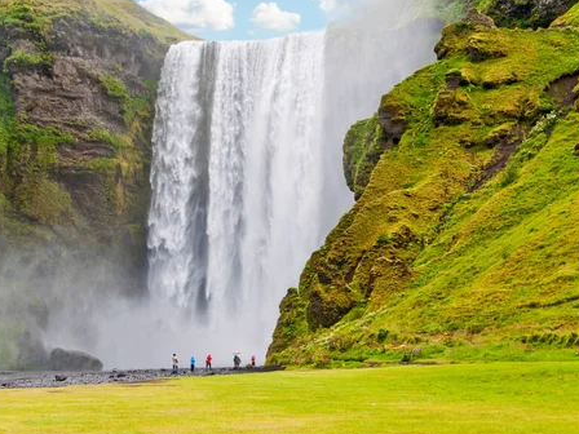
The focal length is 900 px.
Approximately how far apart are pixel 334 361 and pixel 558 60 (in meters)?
30.4

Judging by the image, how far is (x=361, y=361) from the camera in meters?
41.8

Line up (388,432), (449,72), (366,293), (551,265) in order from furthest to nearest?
(449,72) > (366,293) > (551,265) > (388,432)

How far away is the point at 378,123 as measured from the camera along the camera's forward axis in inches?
2703

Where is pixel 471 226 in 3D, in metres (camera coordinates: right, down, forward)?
(10.02, 0.53, 49.63)

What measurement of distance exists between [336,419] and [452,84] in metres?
43.9

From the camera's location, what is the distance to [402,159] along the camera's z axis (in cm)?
5958

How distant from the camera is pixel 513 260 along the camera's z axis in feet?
138

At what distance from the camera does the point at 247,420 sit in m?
23.4

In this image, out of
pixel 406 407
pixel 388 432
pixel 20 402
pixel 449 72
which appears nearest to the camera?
pixel 388 432

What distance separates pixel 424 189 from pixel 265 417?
34.1 metres

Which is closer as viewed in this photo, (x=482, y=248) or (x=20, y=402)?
(x=20, y=402)

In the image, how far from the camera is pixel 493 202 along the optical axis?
50.7m

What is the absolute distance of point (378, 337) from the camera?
43.4 meters

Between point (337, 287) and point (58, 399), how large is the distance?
25.1m

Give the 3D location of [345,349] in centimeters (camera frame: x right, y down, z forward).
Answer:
(278, 655, 4453)

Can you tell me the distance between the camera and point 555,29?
66.4m

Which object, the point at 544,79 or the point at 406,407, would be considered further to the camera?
the point at 544,79

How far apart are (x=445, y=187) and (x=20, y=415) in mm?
35335

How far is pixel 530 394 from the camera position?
25803mm

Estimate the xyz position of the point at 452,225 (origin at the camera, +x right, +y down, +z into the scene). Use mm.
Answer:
(9475, 487, 52127)

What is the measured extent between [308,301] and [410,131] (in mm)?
13867

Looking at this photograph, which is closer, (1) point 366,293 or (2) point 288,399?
(2) point 288,399
